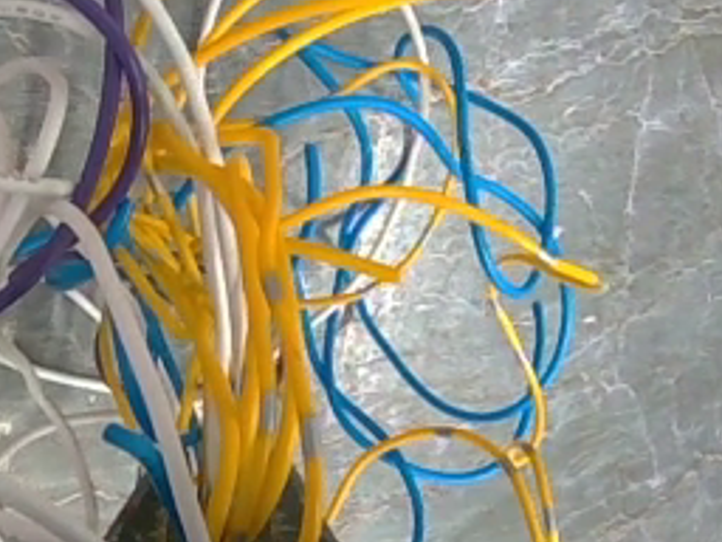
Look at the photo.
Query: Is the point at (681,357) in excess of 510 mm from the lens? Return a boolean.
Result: false
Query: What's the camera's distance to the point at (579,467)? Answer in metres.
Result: 0.285
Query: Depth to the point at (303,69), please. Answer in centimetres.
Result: 21.9
